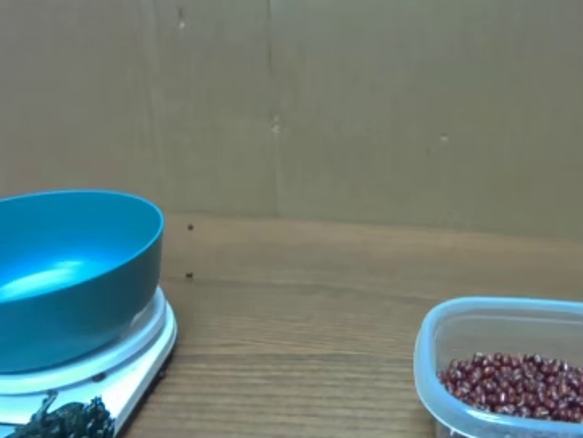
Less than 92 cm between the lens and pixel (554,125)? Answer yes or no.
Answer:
yes
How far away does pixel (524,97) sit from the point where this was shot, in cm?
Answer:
roughly 53.2 cm
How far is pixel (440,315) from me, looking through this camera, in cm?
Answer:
roughly 31.7 cm
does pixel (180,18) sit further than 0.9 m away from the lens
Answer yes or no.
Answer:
no
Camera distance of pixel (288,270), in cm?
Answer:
roughly 52.8 cm
